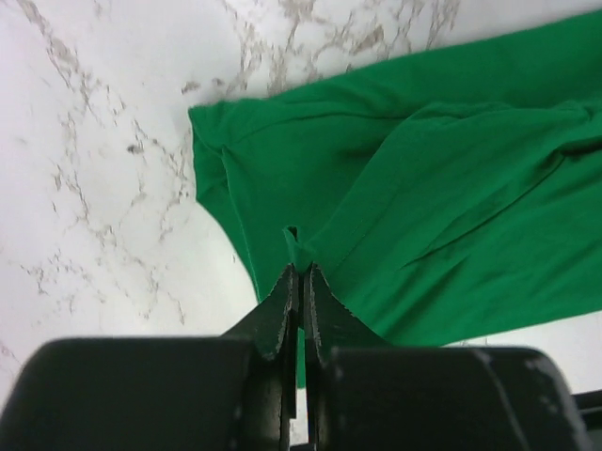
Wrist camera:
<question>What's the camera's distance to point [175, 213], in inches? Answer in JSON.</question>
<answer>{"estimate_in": 11.2}</answer>
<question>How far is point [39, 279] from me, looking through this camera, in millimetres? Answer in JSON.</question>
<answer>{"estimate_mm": 309}</answer>
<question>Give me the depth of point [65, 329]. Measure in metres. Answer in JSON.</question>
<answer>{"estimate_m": 0.318}</answer>
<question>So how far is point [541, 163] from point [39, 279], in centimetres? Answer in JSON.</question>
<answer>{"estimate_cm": 39.6}</answer>
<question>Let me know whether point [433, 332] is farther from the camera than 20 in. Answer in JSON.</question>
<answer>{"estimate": false}</answer>
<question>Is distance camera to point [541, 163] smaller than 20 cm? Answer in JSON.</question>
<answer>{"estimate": false}</answer>
